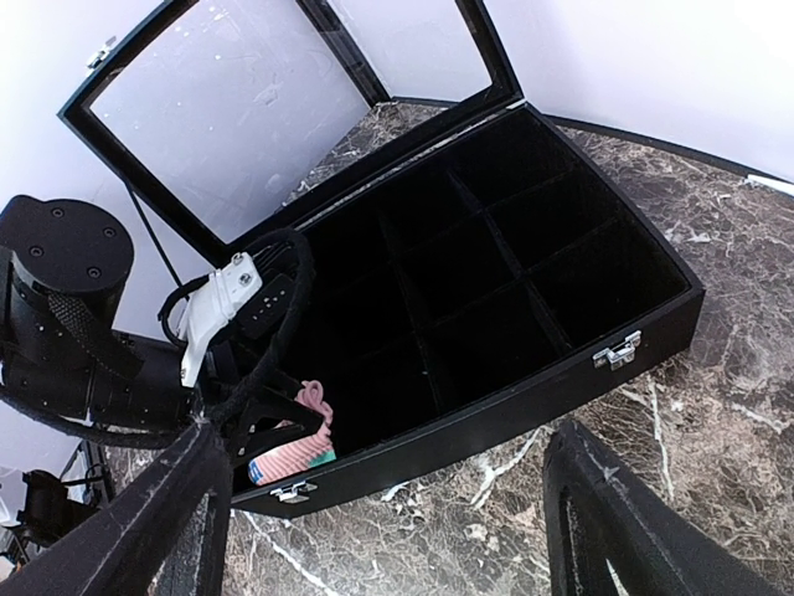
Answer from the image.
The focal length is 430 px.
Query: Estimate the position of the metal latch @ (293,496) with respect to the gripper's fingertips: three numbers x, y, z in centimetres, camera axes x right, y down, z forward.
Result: (-6.5, 10.8, 19.1)
